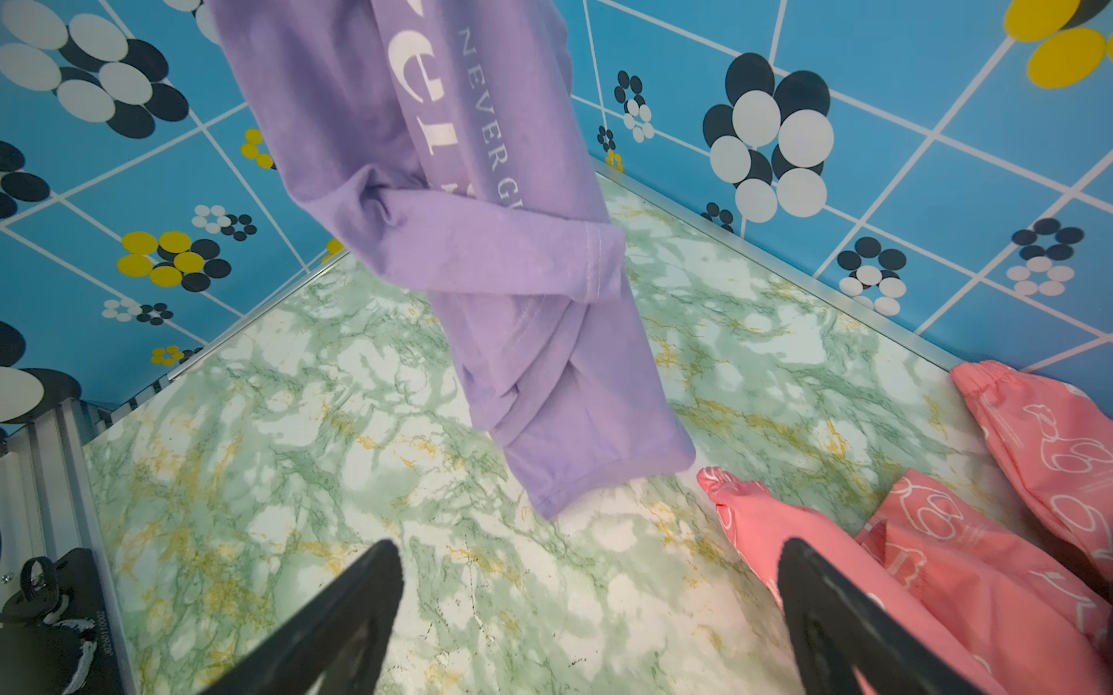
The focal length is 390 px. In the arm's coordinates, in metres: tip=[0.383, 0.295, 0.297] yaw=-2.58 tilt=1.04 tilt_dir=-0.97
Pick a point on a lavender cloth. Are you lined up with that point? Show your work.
Lavender cloth: at (407, 97)
Spot straight below the gripper: (605, 591)
Gap right in the picture ≈ -0.083 m
Gap up in the picture ≈ 0.185 m
Picture right, in the arm's axes = (cos(yaw), sin(yaw)) = (cos(-2.58), sin(-2.58)) = (-0.846, -0.533)
Picture up, in the arm's axes = (-sin(yaw), cos(yaw)) = (0.533, -0.846)
Move = gap right × picture right + gap up × picture up = -0.083 × (-0.846, -0.533) + 0.185 × (0.533, -0.846) = (0.169, -0.112) m
Target = tip + move = (0.383, 0.295) + (0.169, -0.112) = (0.552, 0.183) m
Distance to move = √(0.169² + (-0.112)²) = 0.203 m
Lined up (within 0.02 m)? 0.203 ≥ 0.02, so no
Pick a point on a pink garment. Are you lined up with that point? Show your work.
Pink garment: at (1029, 418)
Spot straight below the gripper: (605, 591)
Gap right in the picture ≈ 0.362 m
Gap up in the picture ≈ 0.112 m
Picture right, in the arm's axes = (cos(yaw), sin(yaw)) = (cos(-2.58), sin(-2.58)) = (-0.846, -0.533)
Picture up, in the arm's axes = (-sin(yaw), cos(yaw)) = (0.533, -0.846)
Move = gap right × picture right + gap up × picture up = 0.362 × (-0.846, -0.533) + 0.112 × (0.533, -0.846) = (-0.247, -0.288) m
Target = tip + move = (0.383, 0.295) + (-0.247, -0.288) = (0.136, 0.007) m
Distance to move = √((-0.247)² + (-0.288)²) = 0.379 m
Lined up (within 0.02 m)? 0.379 ≥ 0.02, so no
